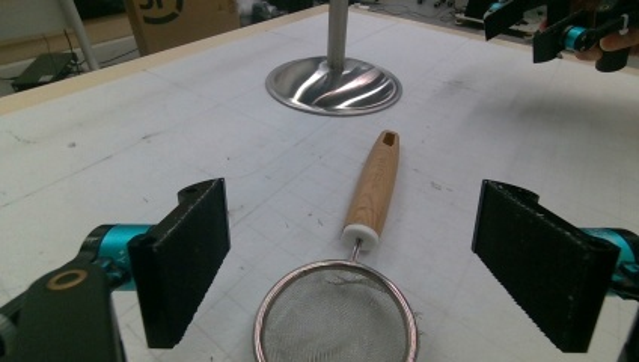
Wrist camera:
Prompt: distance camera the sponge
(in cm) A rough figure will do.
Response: not found

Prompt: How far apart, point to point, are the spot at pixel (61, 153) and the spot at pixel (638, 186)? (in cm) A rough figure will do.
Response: 44 centimetres

